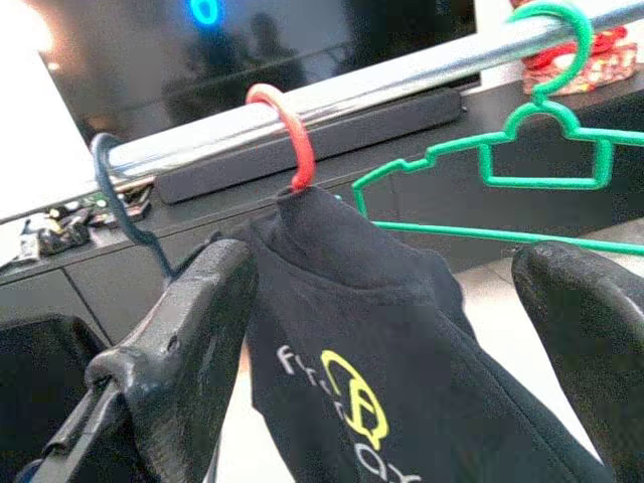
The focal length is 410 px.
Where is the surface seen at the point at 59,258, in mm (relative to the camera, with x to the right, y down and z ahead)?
(-569, 45, 874)

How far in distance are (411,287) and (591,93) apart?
1026 mm

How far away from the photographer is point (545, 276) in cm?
9.0

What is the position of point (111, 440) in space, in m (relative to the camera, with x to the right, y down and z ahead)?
(-0.029, 0.028, 0.056)

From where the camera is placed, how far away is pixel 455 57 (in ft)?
0.710

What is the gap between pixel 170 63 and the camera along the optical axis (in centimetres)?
96.1

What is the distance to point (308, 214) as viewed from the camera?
0.190m

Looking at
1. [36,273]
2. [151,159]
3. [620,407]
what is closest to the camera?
[620,407]

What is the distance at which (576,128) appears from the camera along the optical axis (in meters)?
0.236

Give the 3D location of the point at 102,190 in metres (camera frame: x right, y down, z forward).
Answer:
(-0.122, -0.026, 0.224)

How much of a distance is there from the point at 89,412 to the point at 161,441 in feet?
0.037

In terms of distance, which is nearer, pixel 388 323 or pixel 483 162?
pixel 388 323

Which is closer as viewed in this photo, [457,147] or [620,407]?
[620,407]

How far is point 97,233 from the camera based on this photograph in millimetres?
937

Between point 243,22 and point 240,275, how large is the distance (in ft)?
3.318

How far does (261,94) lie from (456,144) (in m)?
0.144

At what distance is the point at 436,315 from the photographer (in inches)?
6.27

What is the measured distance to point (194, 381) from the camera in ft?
0.215

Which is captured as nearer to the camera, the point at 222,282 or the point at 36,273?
the point at 222,282

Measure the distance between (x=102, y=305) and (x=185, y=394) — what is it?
0.989 meters

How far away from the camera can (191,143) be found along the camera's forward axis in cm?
21.9

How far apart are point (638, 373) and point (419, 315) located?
96 millimetres

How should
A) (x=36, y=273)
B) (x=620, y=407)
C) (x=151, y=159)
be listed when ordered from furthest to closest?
(x=36, y=273), (x=151, y=159), (x=620, y=407)
